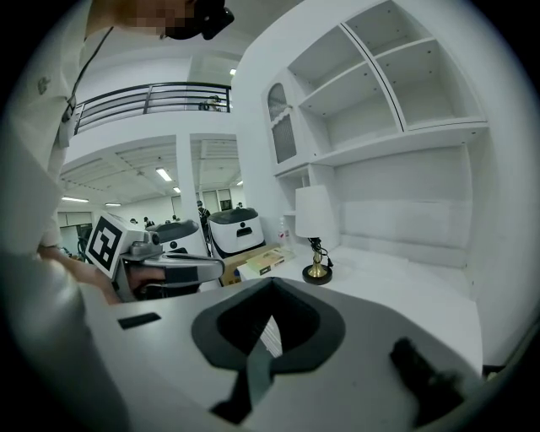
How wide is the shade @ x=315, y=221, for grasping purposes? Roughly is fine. approx. 12 centimetres
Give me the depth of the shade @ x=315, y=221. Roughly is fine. approx. 41 centimetres
